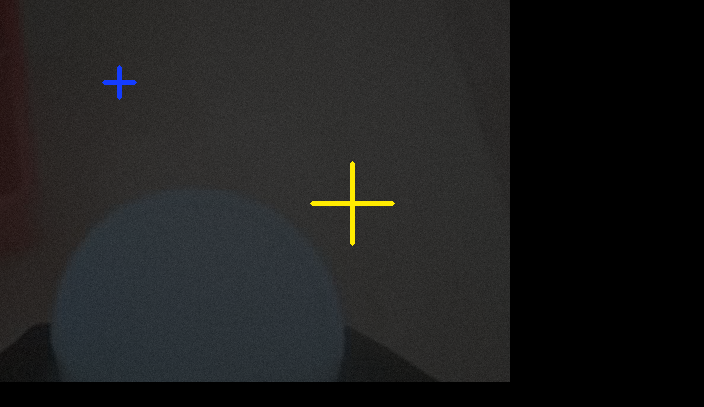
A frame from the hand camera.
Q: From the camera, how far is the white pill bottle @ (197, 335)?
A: 8.8 cm.
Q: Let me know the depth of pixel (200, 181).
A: 27.6 cm.
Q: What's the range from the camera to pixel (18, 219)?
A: 22.4 cm.
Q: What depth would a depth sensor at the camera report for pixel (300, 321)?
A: 9.1 cm.
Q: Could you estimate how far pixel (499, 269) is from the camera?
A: 26.1 cm.
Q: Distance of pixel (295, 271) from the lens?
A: 9.3 cm.
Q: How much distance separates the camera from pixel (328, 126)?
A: 28.6 cm.
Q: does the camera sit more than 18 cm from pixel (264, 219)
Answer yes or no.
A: No.
